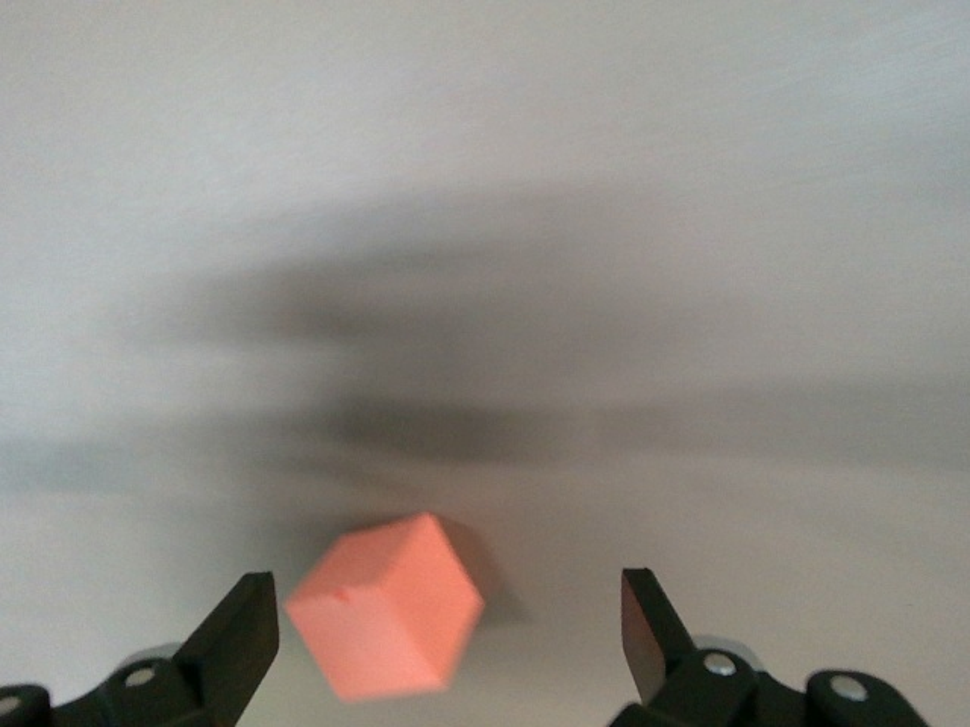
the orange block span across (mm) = 81
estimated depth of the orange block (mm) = 241
